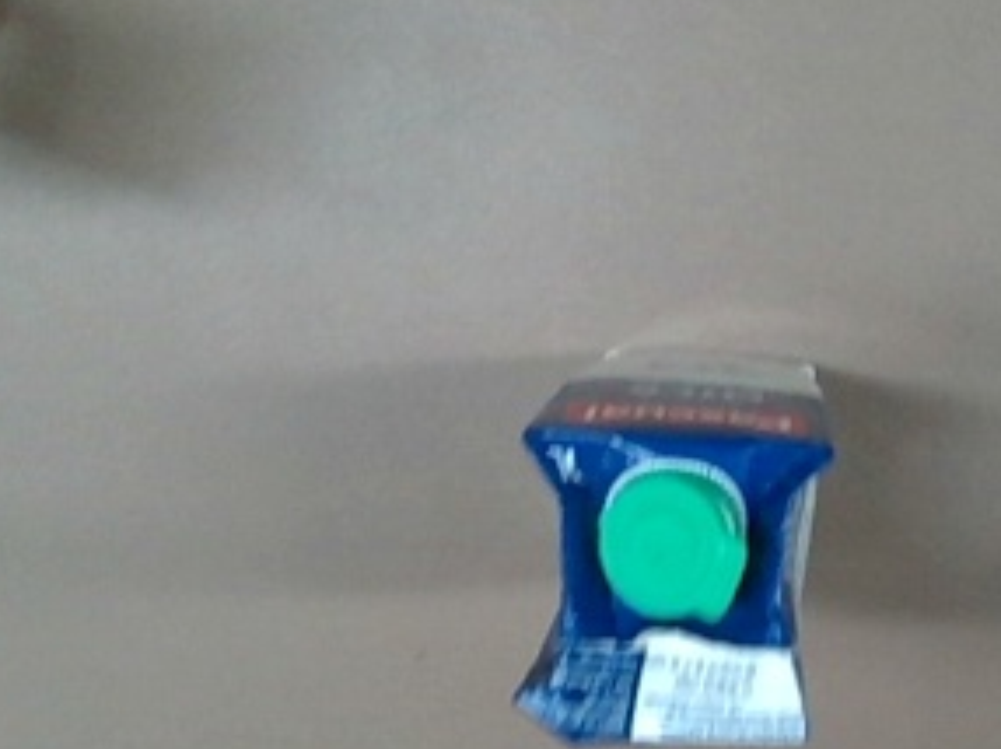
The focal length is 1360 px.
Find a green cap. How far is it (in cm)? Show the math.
Pixel: (673, 519)
Opposite edges: (673, 463), (673, 621)
Apparent span = 621 - 463 = 158 px
Real span ≈ 3.4 cm
Depth = focal length × real span / apparent span = 1360 × 3.4 / 158 = 29.3 cm
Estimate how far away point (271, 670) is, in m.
0.521
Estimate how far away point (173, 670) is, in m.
0.523
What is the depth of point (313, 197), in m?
0.485
